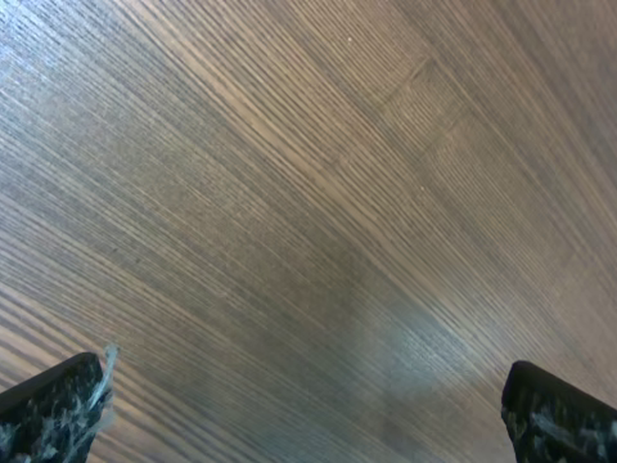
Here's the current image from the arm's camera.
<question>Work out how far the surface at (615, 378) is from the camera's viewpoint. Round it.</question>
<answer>32 centimeters</answer>
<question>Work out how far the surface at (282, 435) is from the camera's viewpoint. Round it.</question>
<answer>23 centimeters</answer>
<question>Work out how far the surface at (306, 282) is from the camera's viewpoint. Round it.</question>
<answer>22 centimeters</answer>
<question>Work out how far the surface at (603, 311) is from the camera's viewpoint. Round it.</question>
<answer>30 centimeters</answer>
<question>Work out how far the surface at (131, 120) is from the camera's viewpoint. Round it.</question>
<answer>18 centimeters</answer>
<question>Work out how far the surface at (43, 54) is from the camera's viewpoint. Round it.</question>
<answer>17 centimeters</answer>
